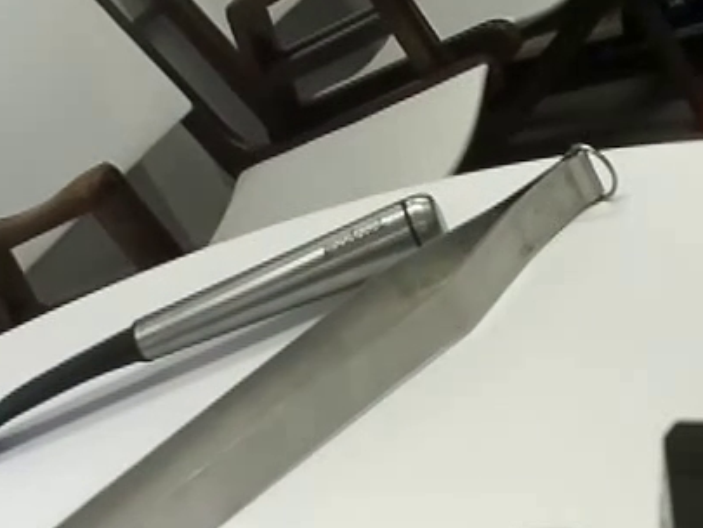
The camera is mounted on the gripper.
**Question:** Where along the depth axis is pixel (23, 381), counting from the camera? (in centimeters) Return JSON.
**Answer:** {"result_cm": 57.4}

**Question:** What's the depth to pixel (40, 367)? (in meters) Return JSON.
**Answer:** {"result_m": 0.575}

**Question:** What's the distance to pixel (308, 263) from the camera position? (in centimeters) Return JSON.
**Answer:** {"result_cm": 47.9}

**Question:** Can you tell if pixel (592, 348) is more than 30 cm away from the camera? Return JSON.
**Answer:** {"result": true}

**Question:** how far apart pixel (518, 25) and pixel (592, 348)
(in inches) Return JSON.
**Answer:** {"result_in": 54.0}

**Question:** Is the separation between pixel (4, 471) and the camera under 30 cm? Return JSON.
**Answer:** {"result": false}

